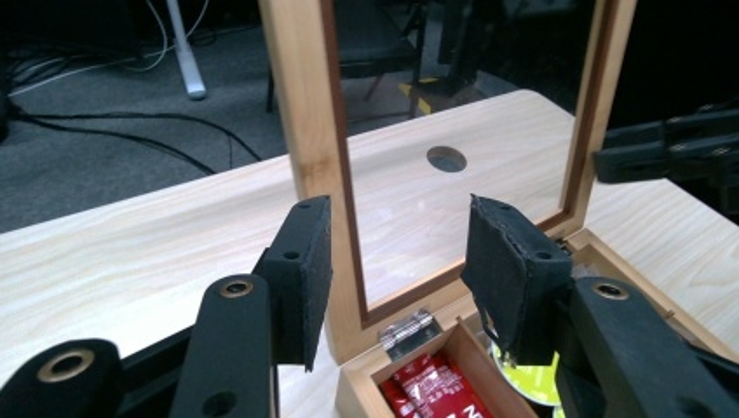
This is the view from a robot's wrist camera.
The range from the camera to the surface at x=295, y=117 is 15 cm.
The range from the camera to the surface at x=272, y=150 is 140 cm.
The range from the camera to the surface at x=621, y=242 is 40 cm.
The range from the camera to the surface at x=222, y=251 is 34 cm.
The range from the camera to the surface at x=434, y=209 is 22 cm.
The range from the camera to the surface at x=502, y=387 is 22 cm.
